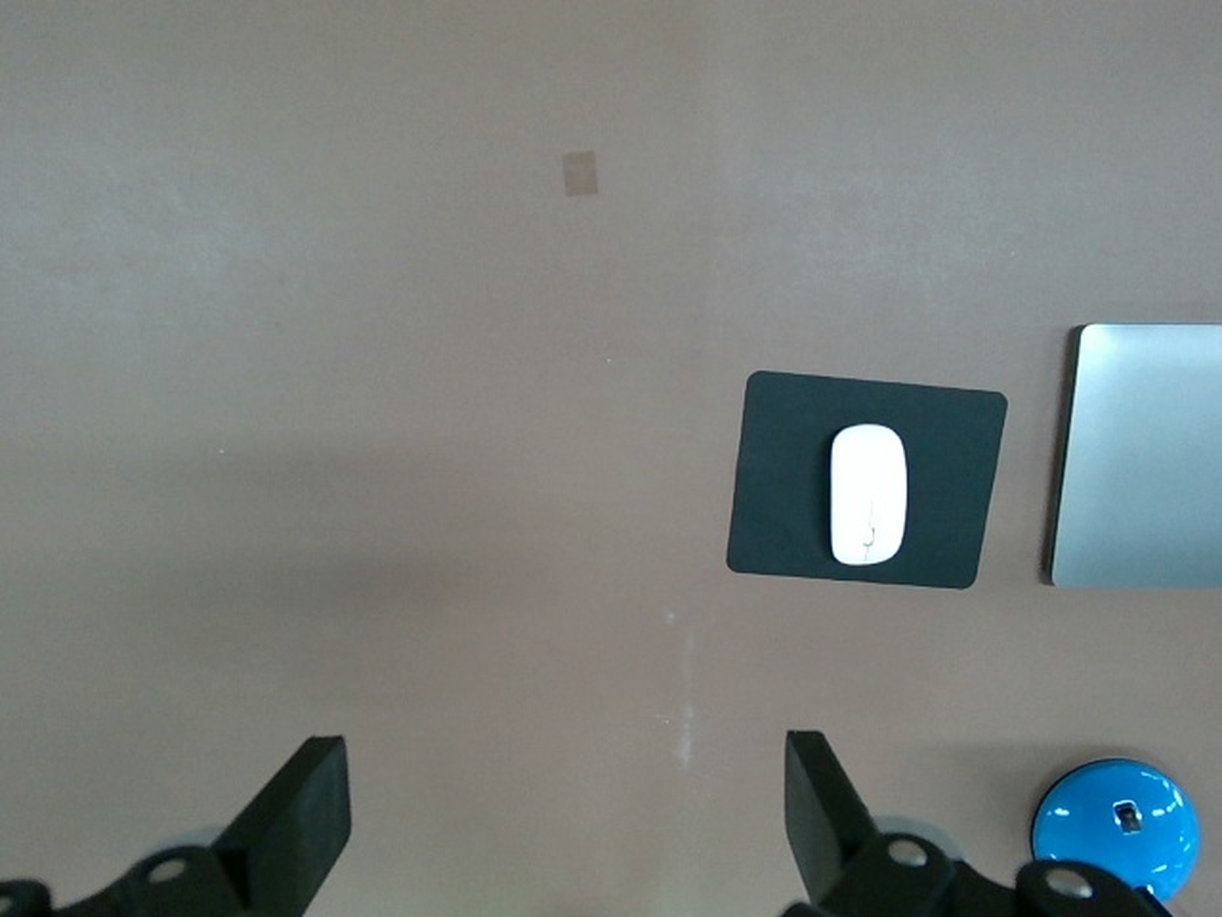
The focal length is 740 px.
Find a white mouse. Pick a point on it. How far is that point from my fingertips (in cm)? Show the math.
Where the fingertips would meet: pixel (570, 747), depth ≈ 16.4 cm
White mouse: pixel (867, 449), depth ≈ 56.5 cm
Forward = object depth - fingertip depth = 56.5 - 16.4 = 40.1 cm
Right of the fingertips ≈ 20.2 cm
Down from the fingertips ≈ -7.5 cm
Straight-line distance = √(forward² + right² + down²) = √(40.1² + 20.2² + (-7.5)²) = 45.5 cm
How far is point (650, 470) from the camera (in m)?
0.581
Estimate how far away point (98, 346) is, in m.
0.554
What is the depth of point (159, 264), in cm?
54.4
